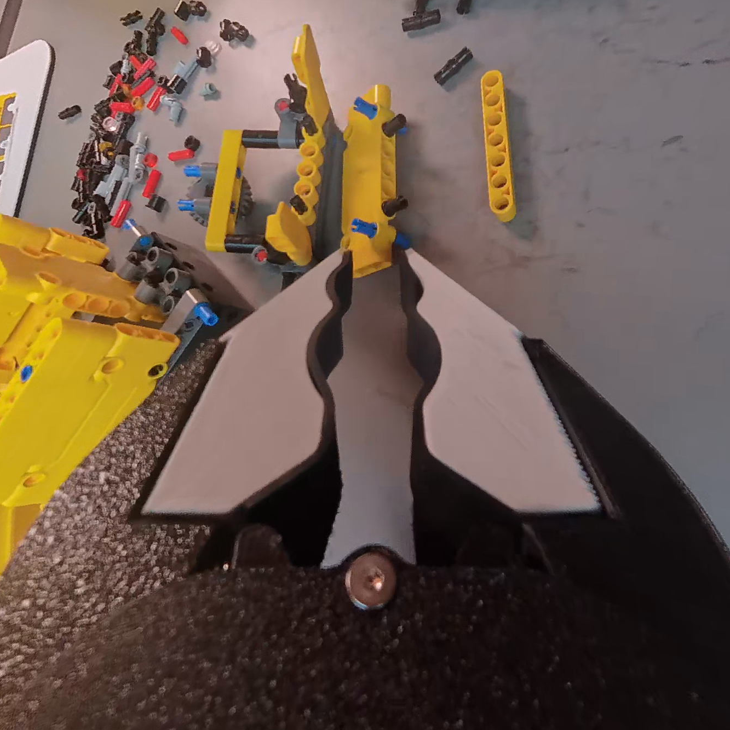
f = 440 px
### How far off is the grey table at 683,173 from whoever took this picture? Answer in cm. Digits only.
12.1

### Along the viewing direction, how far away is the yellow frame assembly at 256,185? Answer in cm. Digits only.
20.0

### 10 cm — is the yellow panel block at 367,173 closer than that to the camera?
No.

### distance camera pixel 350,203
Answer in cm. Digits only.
16.2

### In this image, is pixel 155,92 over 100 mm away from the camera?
Yes.

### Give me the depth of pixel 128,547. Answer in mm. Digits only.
65

